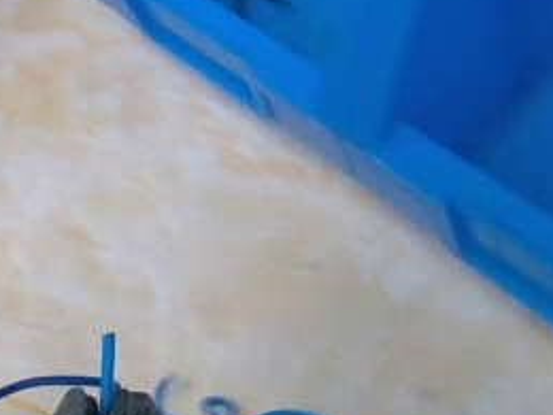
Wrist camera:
Q: how far away is the spot at 200,13 from the camera in this shot
Give it in millimetres. Answer in JSON.
A: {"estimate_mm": 325}
Q: Judge whether the spot at 164,75 lies more than 600 millimetres away from the camera. Answer in JSON.
A: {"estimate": false}
Q: Find the depth of the spot at 41,401. Give it in millimetres. Answer in JSON.
A: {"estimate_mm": 335}
Q: Could you work out the distance between the spot at 237,239 and the spot at 200,13 in millimetres? Answer in JSON.
A: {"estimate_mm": 82}
